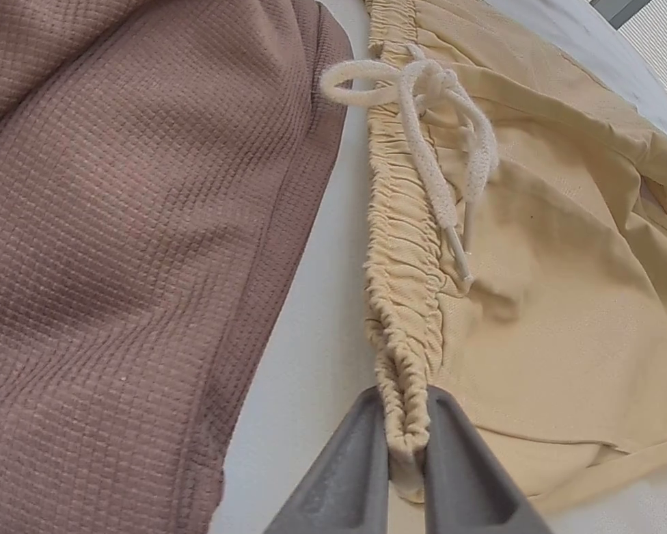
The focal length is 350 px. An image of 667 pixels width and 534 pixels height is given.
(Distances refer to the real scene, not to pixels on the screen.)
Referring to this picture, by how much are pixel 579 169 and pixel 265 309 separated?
0.199m

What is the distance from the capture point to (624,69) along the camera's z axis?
0.560 m

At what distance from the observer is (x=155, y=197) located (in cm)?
9.6

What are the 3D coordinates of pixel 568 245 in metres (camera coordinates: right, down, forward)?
(0.127, -0.008, 0.166)

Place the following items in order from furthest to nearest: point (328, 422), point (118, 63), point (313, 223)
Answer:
point (313, 223) → point (328, 422) → point (118, 63)

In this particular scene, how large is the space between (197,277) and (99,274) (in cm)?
2.7

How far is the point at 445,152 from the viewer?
13.3 cm

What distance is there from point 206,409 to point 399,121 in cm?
11.9

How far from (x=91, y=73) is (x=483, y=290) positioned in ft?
0.506

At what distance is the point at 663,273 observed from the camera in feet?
0.668

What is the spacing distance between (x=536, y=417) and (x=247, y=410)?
0.368ft

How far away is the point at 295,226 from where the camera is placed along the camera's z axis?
13.4 centimetres

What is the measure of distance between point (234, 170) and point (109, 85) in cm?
4.7

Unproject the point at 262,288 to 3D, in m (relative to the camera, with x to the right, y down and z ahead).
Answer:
(-0.024, 0.007, 0.121)

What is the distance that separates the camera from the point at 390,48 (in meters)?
0.161

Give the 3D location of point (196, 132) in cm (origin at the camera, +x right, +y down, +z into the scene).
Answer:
(-4.4, -4.0, 10.5)

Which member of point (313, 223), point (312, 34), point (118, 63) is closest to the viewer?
point (118, 63)

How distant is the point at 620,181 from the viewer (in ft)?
0.624

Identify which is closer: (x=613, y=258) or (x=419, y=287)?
(x=419, y=287)

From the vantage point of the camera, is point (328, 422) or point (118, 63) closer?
point (118, 63)

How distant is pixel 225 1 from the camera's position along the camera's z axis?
104 millimetres

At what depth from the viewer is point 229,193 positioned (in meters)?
0.112

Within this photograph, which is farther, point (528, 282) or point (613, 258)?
point (613, 258)
